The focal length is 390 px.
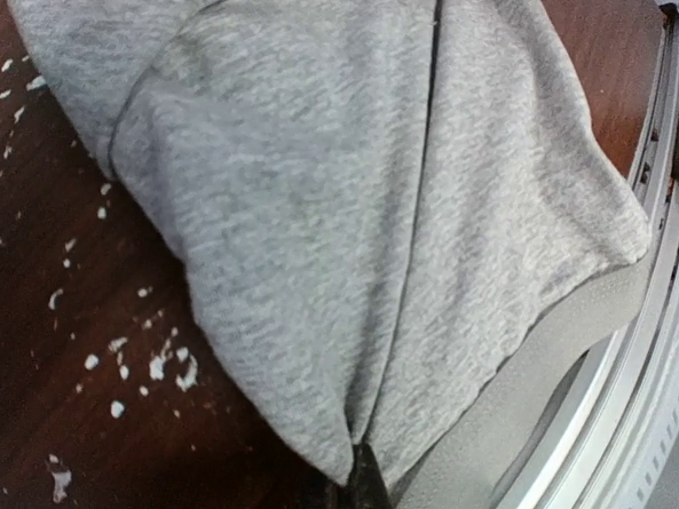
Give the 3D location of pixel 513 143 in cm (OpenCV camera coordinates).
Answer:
(6.1, -3.9, 12.3)

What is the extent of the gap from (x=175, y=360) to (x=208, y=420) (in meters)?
0.017

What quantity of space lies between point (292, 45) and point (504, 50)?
3.40 inches

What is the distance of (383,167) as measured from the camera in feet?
0.346

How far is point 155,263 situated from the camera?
8.7 centimetres

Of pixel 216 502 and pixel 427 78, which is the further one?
pixel 427 78

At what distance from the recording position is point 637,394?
151 mm

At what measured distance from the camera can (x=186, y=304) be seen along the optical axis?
88 millimetres

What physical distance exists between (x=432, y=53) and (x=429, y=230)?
6.3 centimetres

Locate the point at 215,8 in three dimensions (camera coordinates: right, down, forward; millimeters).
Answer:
(-36, -71, 92)

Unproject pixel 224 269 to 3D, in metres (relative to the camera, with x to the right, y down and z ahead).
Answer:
(-0.026, 0.003, 0.083)

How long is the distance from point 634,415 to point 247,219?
0.207m

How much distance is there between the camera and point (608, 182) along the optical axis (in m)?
0.130

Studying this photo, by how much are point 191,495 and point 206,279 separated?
0.058 meters

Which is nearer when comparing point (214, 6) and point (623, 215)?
point (214, 6)

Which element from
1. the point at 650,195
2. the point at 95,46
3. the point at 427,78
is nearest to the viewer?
the point at 95,46

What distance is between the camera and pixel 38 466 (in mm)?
69

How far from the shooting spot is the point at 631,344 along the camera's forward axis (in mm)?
152

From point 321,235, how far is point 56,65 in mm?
87

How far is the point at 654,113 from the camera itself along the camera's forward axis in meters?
0.198

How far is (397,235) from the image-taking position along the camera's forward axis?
0.344ft

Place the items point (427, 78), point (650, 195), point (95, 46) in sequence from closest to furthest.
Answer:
point (95, 46) < point (427, 78) < point (650, 195)

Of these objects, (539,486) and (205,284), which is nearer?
(205,284)
